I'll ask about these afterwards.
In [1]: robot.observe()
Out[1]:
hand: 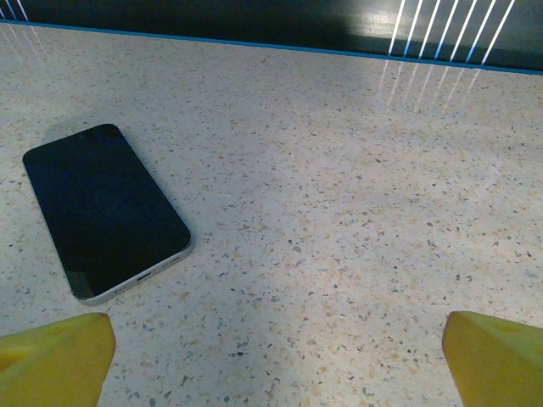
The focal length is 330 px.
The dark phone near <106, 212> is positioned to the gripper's left.
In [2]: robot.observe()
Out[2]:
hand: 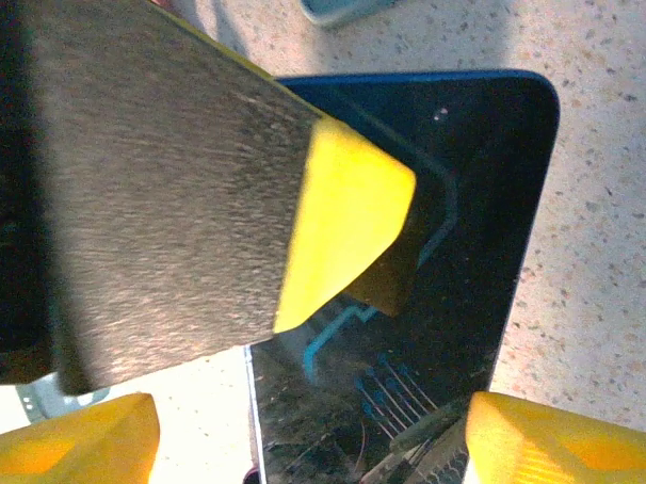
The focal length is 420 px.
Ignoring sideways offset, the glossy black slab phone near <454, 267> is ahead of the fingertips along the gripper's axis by 8 mm.
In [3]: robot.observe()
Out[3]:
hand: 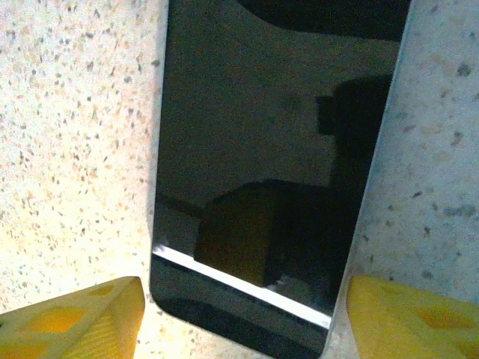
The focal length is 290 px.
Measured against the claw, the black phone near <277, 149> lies right.
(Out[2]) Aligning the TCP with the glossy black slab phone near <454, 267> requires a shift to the right.
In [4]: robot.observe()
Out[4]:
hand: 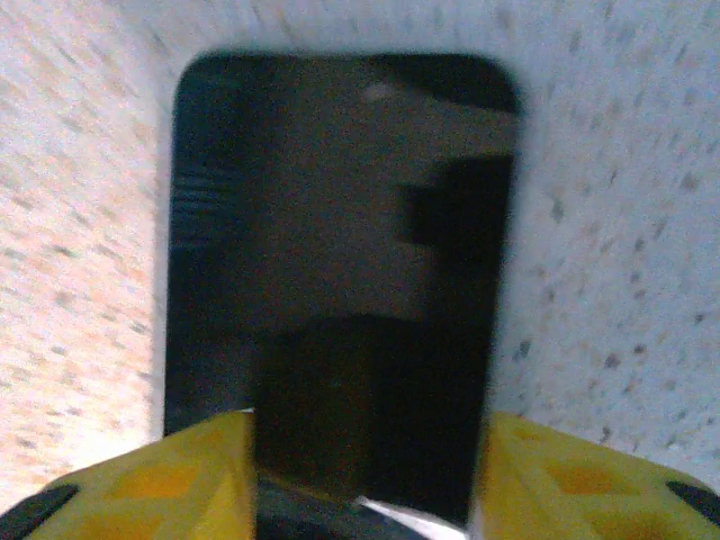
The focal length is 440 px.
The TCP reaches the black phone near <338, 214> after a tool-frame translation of 7 mm to the left, 41 mm up and 26 mm forward.
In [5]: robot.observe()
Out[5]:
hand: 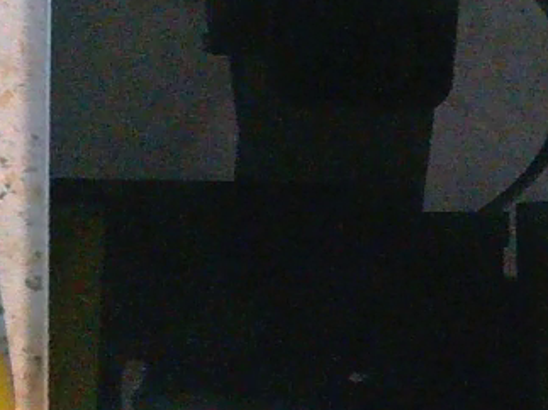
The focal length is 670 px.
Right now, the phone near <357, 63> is 45 mm from the gripper tips.
